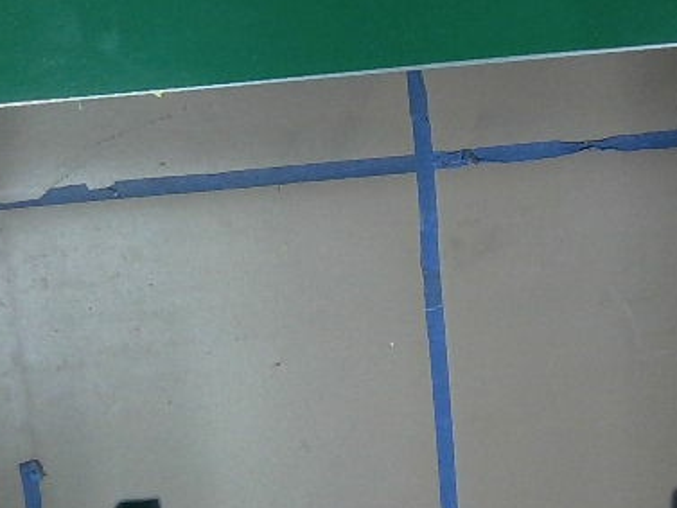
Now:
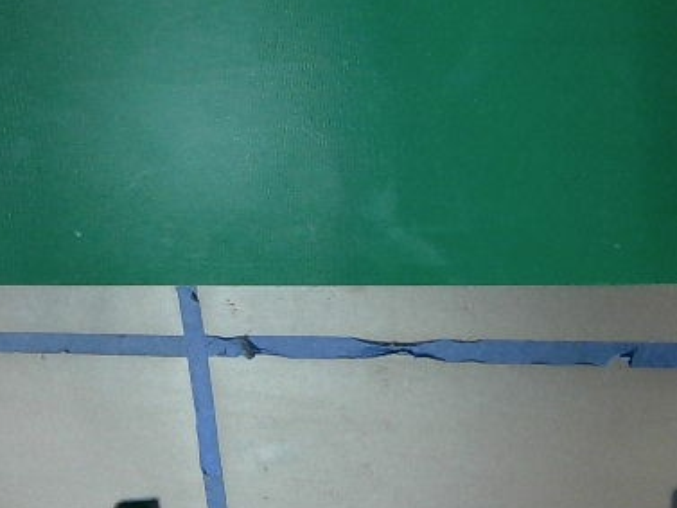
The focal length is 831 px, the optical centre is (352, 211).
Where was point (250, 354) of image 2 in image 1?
[472, 163]
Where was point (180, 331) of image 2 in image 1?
[411, 150]
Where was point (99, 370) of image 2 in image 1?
[332, 193]
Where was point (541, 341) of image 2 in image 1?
out of view
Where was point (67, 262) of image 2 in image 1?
[428, 44]
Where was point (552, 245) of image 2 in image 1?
out of view
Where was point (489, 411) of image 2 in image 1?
[653, 185]
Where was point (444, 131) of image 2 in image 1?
out of view
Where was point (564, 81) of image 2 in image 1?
out of view
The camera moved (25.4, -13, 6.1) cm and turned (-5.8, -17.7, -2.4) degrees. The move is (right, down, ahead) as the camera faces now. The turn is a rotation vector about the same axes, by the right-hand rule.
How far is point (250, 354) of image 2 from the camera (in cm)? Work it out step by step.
Same point in image 1: (472, 163)
Lens distortion: small
Corrected for the turn = (472, 163) rotated by (5.8, 17.7, 2.4) degrees = (763, 79)
Disparity in x = 763 - 250 = 513 px
Pixels from centre = 763 - 352 = 411 px
Depth = (focal length * move right - pixels from centre * move ahead) / disparity = (831 * 25.4 - 411 * 6.1) / 513 = (21107.4 - 2507.1) / 513 = 18600.3 / 513 = 36.3 cm
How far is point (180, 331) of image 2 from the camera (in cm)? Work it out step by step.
Same point in image 1: (411, 150)
Lens distortion: small
Corrected for the turn = (411, 150) rotated by (5.8, 17.7, 2.4) degrees = (691, 64)
Disparity in x = 691 - 180 = 511 px
Pixels from centre = 691 - 352 = 339 px
Depth = (focal length * move right - pixels from centre * move ahead) / disparity = (831 * 25.4 - 339 * 6.1) / 511 = (21107.4 - 2067.9) / 511 = 19039.5 / 511 = 37.3 cm
